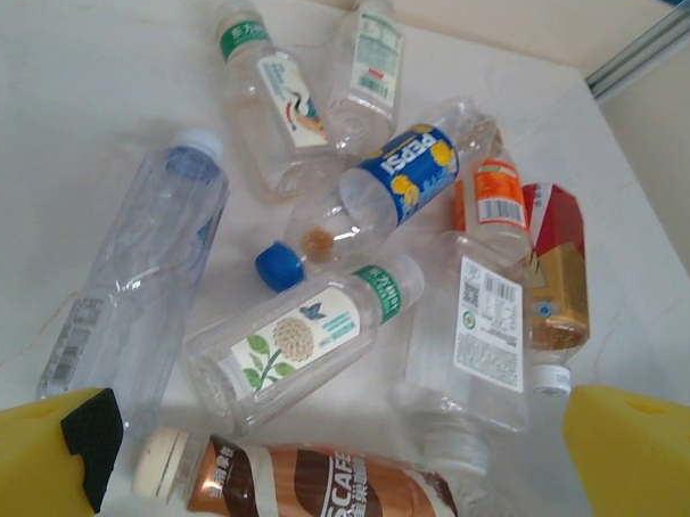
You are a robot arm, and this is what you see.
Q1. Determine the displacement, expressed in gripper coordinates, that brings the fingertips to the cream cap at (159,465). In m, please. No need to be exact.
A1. Left by 0.08 metres, down by 0.11 metres, forward by 0.07 metres.

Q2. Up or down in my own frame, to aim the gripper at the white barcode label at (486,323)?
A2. Down.

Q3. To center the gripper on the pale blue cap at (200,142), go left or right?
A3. Left.

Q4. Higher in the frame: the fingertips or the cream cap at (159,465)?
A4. The fingertips.

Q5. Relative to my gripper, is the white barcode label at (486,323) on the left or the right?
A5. Right.

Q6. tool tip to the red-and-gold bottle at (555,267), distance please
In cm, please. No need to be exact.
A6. 32 centimetres.

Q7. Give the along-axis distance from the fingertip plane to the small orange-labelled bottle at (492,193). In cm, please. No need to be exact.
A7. 28 centimetres.

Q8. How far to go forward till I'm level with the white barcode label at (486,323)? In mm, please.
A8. 189 millimetres.

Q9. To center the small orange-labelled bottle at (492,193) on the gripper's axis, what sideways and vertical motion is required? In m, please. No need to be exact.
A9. Right by 0.13 metres, down by 0.05 metres.

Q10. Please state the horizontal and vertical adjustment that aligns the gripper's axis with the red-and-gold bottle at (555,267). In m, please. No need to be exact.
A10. Right by 0.17 metres, down by 0.10 metres.

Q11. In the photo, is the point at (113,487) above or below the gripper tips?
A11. Below.

